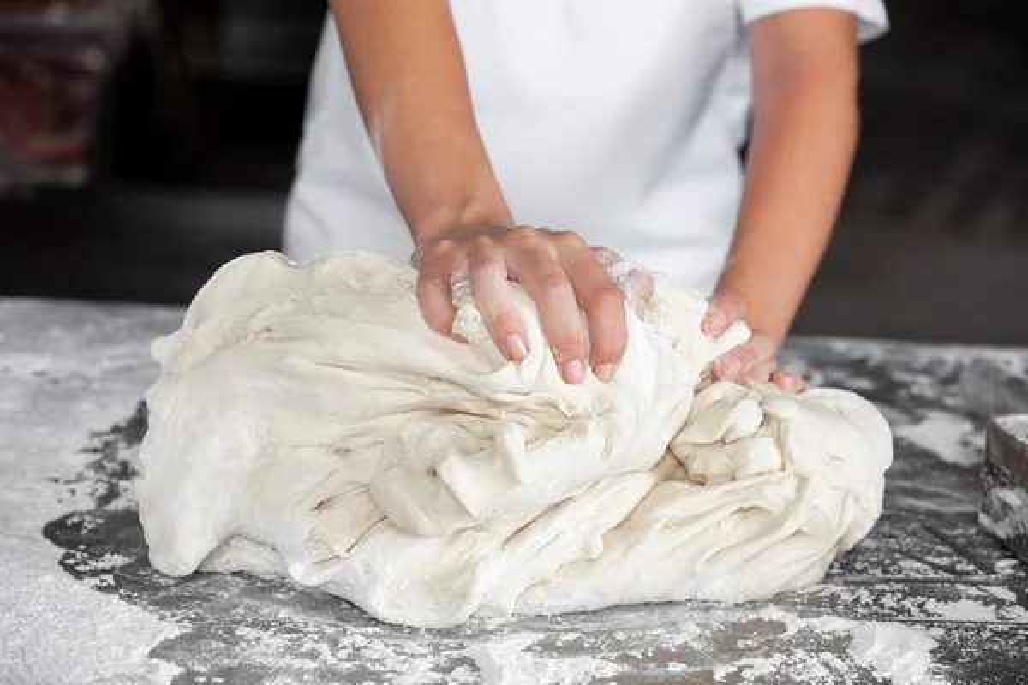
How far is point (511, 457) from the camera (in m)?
1.071
